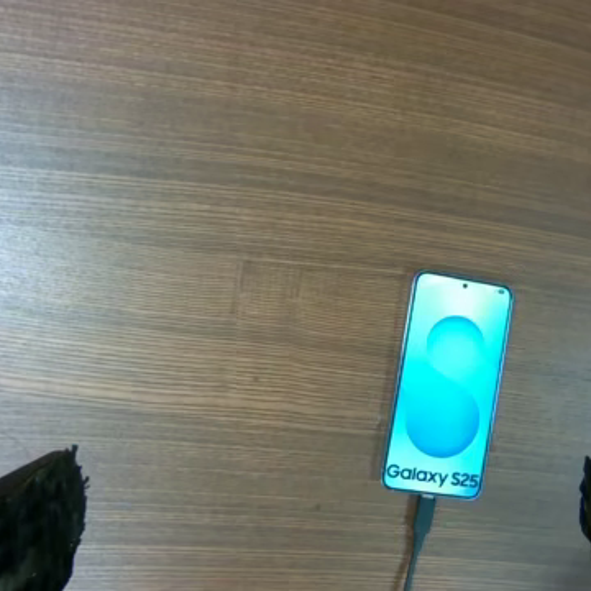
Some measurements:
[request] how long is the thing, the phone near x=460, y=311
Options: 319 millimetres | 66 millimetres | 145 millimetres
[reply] 145 millimetres
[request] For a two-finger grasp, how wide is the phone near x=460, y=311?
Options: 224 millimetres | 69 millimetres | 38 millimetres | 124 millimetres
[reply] 69 millimetres
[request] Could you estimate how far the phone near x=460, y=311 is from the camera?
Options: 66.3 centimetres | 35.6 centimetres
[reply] 35.6 centimetres
